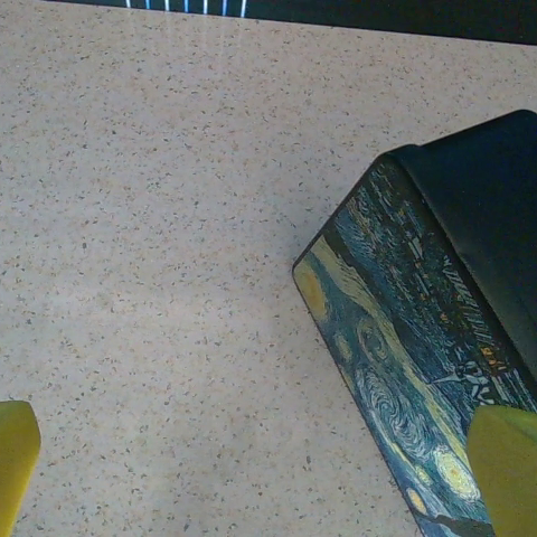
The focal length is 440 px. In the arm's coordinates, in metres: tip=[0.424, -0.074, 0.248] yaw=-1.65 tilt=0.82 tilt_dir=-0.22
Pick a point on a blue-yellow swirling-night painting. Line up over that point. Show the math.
Blue-yellow swirling-night painting: at (396, 336)
Where the gripper would land: (203, 422)
Offset right in the image ≈ 0.101 m
Offset up in the image ≈ 0.046 m
Image right, in the arm's axes = (cos(yaw), sin(yaw)) = (cos(-1.65), sin(-1.65)) = (-0.079, -0.997)
Image up, in the arm's axes = (-sin(yaw), cos(yaw)) = (0.997, -0.079)
Move = offset right × image right + offset up × image up = 0.101 × (-0.079, -0.997) + 0.046 × (0.997, -0.079) = (0.038, -0.104) m
Goal = tip + move = (0.424, -0.074) + (0.038, -0.104) = (0.462, -0.178) m
Length of the move = √(0.038² + (-0.104)²) = 0.111 m
Lined up already (within 0.02 m)? 0.111 ≥ 0.02, so no
